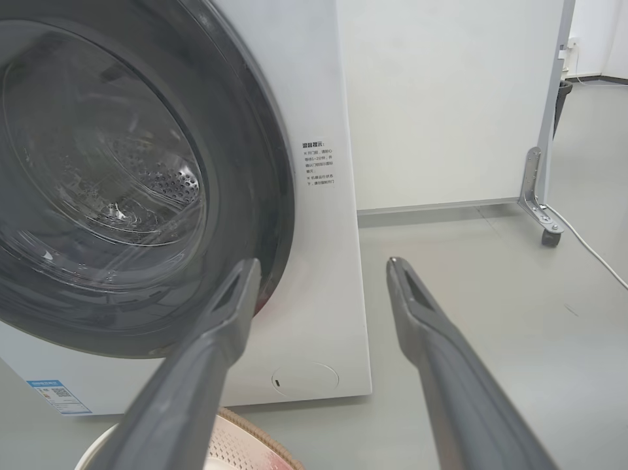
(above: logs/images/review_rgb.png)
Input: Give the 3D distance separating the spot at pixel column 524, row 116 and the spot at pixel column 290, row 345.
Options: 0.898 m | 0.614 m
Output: 0.898 m
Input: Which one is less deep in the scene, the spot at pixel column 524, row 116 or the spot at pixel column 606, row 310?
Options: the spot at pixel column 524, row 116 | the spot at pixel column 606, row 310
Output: the spot at pixel column 606, row 310
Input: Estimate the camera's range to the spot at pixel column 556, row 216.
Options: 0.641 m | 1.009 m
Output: 1.009 m
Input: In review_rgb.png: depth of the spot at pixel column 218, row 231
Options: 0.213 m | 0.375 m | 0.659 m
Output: 0.375 m
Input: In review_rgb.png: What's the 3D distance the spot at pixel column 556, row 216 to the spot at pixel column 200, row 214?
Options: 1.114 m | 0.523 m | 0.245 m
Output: 1.114 m
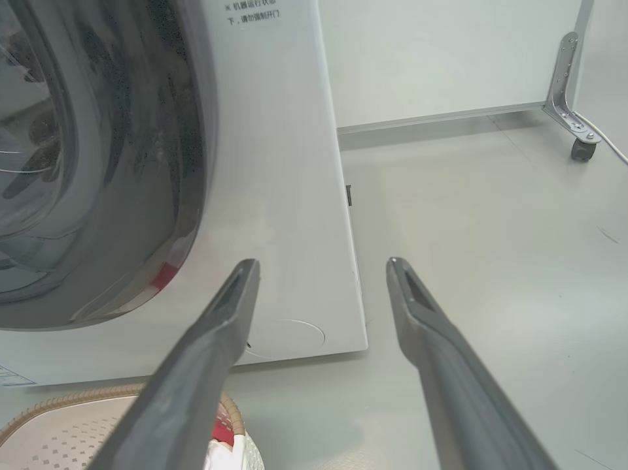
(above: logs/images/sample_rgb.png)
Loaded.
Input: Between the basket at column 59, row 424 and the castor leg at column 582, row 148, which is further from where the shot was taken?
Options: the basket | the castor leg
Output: the castor leg
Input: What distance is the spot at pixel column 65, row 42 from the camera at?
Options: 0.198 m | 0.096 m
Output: 0.198 m
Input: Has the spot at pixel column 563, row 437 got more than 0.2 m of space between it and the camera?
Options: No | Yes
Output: Yes
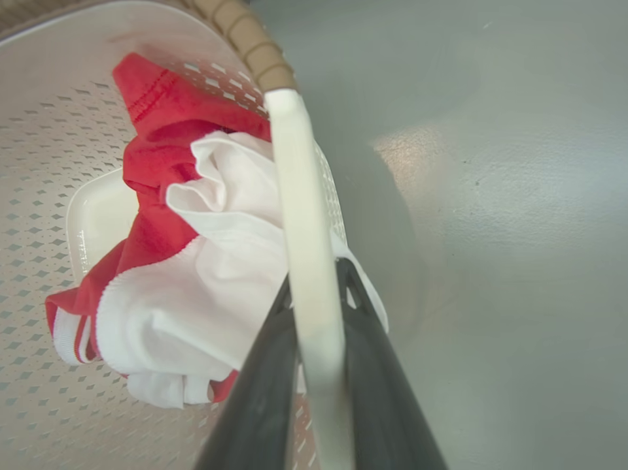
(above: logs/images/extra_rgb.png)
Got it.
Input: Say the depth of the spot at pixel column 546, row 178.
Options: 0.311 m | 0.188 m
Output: 0.188 m
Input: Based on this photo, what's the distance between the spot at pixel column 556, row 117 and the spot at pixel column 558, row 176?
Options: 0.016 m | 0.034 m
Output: 0.034 m
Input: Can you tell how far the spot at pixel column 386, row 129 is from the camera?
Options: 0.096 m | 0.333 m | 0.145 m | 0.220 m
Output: 0.220 m
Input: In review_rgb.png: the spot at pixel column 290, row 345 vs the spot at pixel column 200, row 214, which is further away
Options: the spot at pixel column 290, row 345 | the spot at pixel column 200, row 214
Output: the spot at pixel column 290, row 345
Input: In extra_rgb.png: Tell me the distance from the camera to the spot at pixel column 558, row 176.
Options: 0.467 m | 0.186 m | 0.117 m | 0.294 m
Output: 0.186 m
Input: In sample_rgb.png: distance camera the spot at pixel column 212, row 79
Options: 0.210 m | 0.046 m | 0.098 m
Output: 0.210 m
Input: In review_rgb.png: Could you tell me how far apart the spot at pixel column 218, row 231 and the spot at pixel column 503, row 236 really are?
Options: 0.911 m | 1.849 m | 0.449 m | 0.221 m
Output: 0.911 m
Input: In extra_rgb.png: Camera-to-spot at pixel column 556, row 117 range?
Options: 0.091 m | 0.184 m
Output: 0.184 m
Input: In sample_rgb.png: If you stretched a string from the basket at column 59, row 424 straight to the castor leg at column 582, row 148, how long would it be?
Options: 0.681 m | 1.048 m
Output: 1.048 m
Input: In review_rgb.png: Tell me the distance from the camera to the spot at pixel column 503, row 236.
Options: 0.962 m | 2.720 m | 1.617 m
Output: 0.962 m
